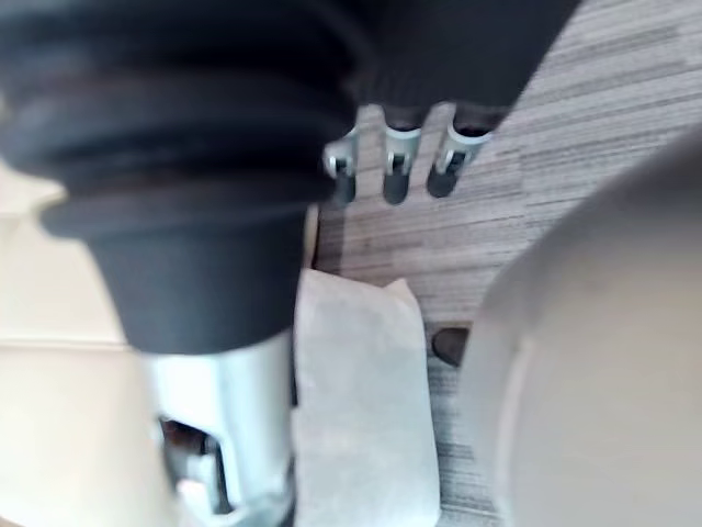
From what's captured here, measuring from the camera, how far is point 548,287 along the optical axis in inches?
2.97

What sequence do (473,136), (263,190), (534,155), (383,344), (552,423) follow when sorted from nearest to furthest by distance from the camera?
(263,190)
(552,423)
(473,136)
(383,344)
(534,155)

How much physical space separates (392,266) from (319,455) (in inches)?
15.24

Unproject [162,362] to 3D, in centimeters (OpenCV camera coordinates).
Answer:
(-2.8, 1.4, 5.2)

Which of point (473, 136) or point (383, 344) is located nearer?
point (473, 136)

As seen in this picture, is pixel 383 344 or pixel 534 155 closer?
pixel 383 344

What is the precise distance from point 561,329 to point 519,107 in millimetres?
719

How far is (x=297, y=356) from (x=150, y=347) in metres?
0.323

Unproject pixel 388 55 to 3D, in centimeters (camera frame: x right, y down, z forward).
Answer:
(0.9, -4.1, 6.1)

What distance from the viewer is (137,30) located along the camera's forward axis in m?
0.036

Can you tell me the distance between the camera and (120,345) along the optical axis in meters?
0.360

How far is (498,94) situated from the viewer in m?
0.077

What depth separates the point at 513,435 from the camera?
80 millimetres

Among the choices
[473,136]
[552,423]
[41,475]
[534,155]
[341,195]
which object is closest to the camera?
[552,423]

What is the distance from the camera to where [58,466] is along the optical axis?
1.094ft

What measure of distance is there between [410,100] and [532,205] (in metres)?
0.598

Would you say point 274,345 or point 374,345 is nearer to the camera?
point 274,345

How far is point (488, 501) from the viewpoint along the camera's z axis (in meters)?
0.500

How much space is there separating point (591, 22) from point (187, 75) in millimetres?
892

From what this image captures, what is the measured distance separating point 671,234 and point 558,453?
0.065m

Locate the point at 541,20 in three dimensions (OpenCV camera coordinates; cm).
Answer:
(3.7, -4.8, 6.1)

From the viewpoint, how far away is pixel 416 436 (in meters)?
0.492

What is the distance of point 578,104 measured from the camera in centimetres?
58.9
